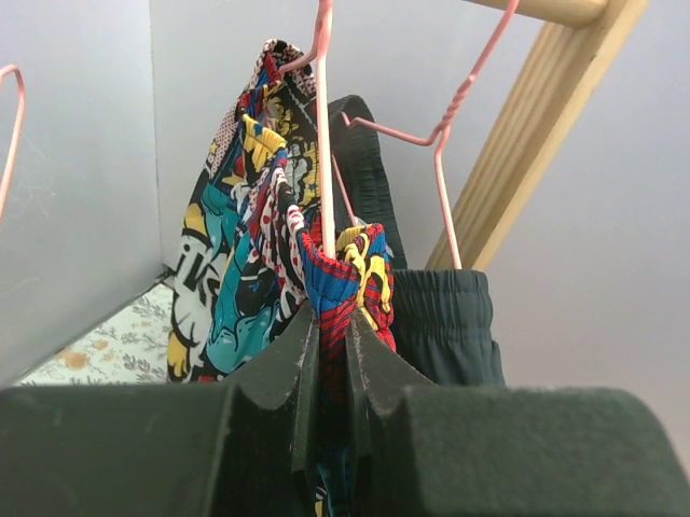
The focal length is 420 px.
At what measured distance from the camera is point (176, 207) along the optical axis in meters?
0.693

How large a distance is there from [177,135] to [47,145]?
171mm

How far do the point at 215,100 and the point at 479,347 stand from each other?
18.92 inches

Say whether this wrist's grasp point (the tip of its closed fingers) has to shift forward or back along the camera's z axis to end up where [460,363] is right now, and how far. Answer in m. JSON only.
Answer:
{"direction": "forward", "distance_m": 0.076}

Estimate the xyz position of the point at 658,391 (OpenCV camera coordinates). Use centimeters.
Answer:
(36.7, 14.7, 47.6)

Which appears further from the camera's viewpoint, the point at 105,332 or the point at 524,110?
the point at 105,332

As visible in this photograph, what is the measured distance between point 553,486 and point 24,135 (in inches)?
22.79

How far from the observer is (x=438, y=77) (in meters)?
0.417

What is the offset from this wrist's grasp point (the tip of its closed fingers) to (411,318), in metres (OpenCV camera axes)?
(0.045, 0.015, 0.097)

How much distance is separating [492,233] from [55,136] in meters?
0.496

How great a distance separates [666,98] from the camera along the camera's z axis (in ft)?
1.159

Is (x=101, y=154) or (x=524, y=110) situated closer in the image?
(x=524, y=110)

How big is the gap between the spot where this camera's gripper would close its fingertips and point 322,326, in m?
0.029

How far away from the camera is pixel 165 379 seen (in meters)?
0.611

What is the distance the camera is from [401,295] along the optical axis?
246 mm

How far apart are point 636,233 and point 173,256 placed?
0.693 m

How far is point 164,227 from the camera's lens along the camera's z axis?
735mm

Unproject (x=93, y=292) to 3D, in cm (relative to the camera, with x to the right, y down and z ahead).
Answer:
(-38.3, 4.7, 66.1)

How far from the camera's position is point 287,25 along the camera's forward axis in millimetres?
459

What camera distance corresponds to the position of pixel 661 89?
13.87 inches

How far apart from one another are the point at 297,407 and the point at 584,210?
1.432 ft

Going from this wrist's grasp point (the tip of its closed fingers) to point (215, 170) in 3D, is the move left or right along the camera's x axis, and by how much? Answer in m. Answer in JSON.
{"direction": "left", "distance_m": 0.067}

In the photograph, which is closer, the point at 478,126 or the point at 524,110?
the point at 524,110

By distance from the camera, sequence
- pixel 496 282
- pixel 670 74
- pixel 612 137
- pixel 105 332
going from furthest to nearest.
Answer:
pixel 105 332
pixel 496 282
pixel 612 137
pixel 670 74

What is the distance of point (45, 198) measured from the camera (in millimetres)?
515

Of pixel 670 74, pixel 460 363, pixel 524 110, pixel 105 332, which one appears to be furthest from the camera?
pixel 105 332

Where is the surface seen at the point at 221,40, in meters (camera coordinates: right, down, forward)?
(-0.138, -0.267, 0.504)
